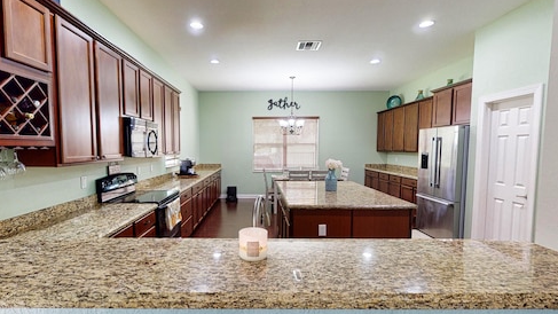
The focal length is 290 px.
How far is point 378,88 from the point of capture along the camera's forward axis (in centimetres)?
759

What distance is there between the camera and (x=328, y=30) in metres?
3.77

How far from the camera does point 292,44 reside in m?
4.20

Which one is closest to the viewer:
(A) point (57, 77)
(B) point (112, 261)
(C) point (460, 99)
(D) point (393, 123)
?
(B) point (112, 261)

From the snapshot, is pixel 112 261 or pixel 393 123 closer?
pixel 112 261

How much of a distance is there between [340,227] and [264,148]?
5041mm

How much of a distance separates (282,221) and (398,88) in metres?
5.27

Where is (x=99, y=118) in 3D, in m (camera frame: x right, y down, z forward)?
(-1.53, -0.33, 2.37)

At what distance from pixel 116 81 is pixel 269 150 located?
528cm

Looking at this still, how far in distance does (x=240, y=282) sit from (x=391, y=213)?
8.43 ft

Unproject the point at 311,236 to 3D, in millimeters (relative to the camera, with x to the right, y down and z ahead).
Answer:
(303, 791, 2909)

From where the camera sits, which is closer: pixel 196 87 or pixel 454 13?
pixel 454 13

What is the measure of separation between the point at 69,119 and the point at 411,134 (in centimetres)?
581

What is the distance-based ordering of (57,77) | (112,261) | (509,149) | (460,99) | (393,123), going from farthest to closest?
(393,123) → (460,99) → (509,149) → (57,77) → (112,261)

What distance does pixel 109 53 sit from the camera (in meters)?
2.59

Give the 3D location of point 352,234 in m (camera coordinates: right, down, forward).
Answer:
(0.71, 0.77, 2.95)

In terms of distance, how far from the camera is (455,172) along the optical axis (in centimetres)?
420

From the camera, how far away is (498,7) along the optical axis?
3323mm

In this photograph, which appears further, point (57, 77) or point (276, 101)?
point (276, 101)

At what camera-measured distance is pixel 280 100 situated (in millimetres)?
7631

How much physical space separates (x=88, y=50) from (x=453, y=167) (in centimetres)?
449

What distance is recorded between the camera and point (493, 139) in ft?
12.6

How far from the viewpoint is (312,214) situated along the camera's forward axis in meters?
2.88
